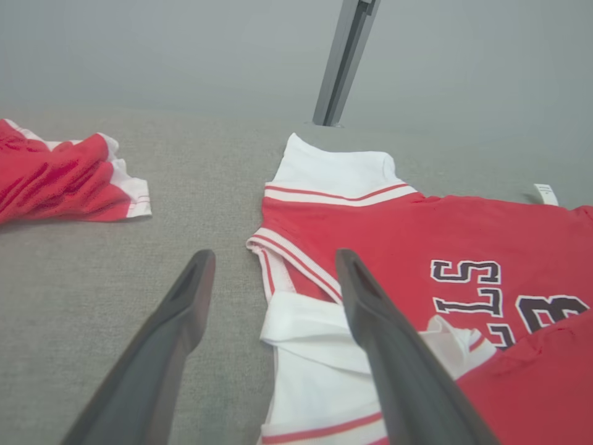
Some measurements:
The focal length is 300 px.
**Work out how far point (x=112, y=114) is from the camera's viewpoint.**
Roughly 34.6 cm.

**Along the viewing direction, how far away is point (x=85, y=200)?**
About 20.9 cm.

**Where along the depth axis is point (x=475, y=278), counting from the camera?**
Its depth is about 25.1 cm.

**camera to point (x=418, y=72) longer than camera to point (x=335, y=408)?**
yes

**What's the depth of point (x=93, y=127) in this frame?**
Depth: 31.5 cm.

**Need depth of point (x=98, y=96) from the camera.**
I'd say 59.7 cm.

